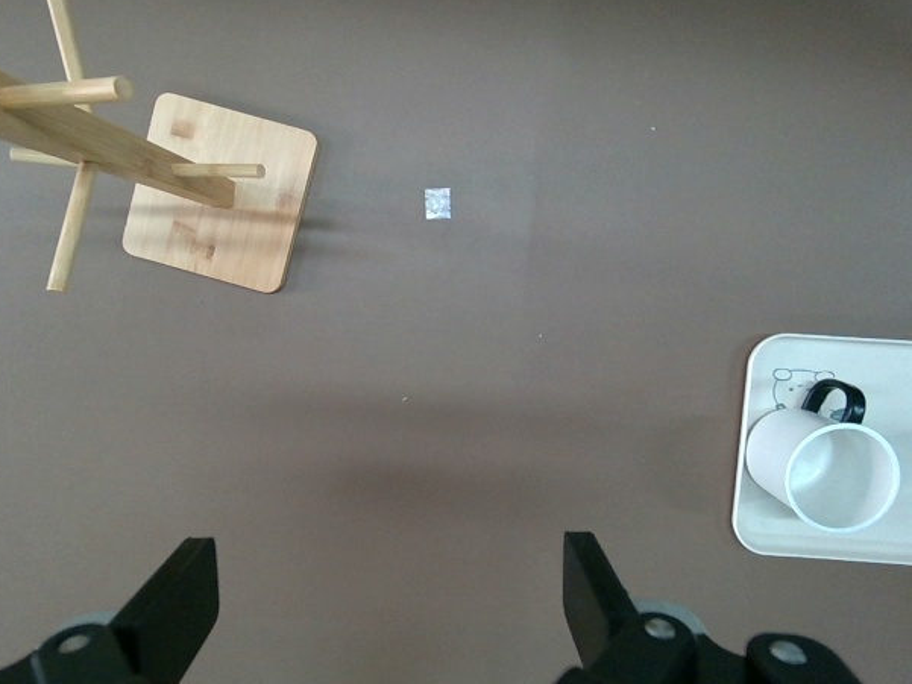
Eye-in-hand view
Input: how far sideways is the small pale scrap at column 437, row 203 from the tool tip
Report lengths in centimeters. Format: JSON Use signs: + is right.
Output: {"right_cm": 1.6}
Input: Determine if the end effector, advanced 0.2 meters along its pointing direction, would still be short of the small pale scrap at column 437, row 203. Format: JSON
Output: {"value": true}
